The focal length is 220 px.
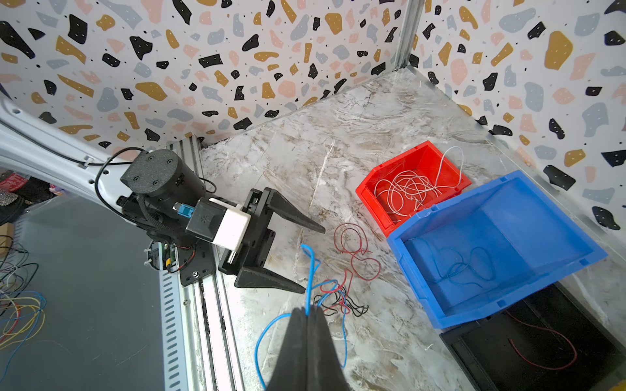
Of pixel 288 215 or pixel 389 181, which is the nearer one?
pixel 288 215

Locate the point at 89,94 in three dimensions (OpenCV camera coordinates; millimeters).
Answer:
(-502, -212, 501)

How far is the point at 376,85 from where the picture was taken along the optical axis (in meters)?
0.696

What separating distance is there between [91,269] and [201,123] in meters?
0.427

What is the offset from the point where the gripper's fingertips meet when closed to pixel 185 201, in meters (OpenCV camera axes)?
(-0.148, -0.042, 0.169)

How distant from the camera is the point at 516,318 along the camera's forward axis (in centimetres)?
36.8

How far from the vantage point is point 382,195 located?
49.8 centimetres

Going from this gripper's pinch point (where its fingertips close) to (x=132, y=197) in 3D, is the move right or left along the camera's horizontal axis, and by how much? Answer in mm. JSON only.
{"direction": "left", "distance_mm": 237}

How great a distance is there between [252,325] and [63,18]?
0.635m

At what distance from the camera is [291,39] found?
23.17 inches

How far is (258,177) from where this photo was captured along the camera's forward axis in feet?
1.876

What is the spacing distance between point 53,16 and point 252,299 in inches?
23.92

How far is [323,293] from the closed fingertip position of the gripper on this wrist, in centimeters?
35.3

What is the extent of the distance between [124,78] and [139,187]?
0.431 metres

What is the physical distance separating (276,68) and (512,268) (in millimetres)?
698

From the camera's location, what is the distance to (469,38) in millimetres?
547

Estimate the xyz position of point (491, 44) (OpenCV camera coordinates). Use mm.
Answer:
(427, -325, 510)

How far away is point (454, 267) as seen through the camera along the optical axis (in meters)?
0.419

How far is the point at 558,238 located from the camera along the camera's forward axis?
13.72 inches

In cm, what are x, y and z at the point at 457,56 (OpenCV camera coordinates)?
(40.6, -34.7, 59.2)

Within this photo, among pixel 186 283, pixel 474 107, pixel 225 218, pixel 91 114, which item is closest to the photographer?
pixel 225 218

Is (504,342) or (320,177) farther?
(320,177)

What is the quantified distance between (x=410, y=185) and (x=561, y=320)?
0.994 feet

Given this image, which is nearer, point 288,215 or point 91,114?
point 288,215

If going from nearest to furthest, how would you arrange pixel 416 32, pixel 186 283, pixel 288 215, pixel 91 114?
pixel 288 215 → pixel 186 283 → pixel 91 114 → pixel 416 32

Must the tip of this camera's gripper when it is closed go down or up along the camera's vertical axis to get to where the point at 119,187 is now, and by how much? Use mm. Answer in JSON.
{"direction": "up", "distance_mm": 58}

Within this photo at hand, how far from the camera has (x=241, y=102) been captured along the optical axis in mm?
660
